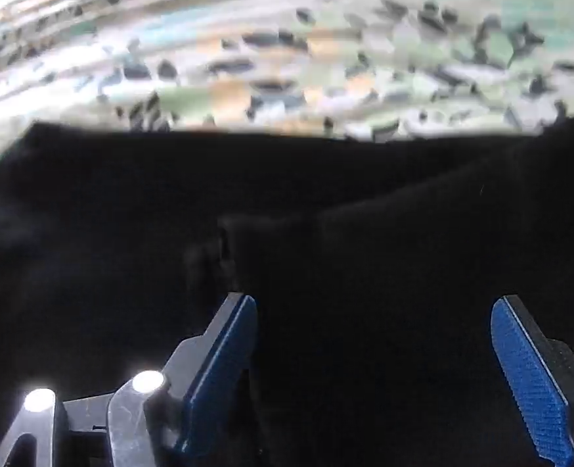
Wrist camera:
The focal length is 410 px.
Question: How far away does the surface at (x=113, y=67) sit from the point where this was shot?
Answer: The depth is 30 centimeters.

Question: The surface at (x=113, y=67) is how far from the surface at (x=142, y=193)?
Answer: Straight line: 18 centimeters.

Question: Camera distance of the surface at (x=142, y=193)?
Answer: I'd say 19 centimeters.

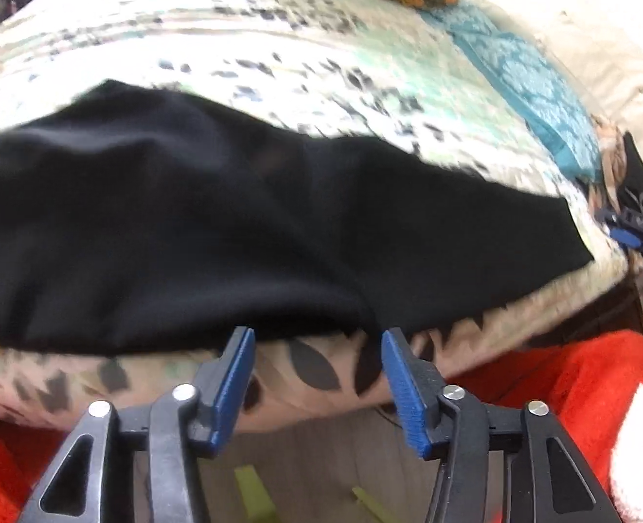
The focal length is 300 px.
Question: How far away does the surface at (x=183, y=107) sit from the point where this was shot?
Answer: The depth is 22 centimeters.

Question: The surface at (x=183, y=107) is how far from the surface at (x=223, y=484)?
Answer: Straight line: 66 centimeters.

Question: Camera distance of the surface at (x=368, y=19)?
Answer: I'd say 61 centimeters.

